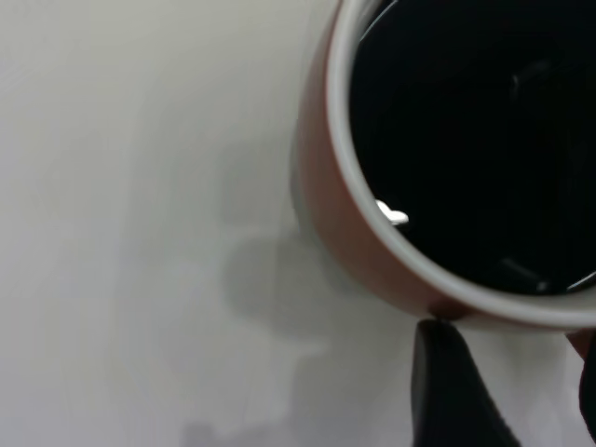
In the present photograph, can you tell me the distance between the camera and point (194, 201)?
193 mm

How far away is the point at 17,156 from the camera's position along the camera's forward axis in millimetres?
197

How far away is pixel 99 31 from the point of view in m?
0.197

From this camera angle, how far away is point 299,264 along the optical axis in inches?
7.49

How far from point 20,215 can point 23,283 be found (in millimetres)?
23

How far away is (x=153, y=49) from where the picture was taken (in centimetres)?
19.5

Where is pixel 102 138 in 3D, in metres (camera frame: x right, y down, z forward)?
(-0.068, -0.031, 0.195)

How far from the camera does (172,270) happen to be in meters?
0.192

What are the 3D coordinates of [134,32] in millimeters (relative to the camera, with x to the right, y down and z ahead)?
(-58, -68, 196)

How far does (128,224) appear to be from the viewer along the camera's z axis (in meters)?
0.193

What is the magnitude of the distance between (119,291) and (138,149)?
0.159 ft

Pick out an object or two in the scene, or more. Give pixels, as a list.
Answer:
- red cup (320, 205)

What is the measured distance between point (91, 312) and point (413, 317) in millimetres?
107

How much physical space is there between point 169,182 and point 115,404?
76 mm

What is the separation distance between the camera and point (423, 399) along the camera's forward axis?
9.3cm
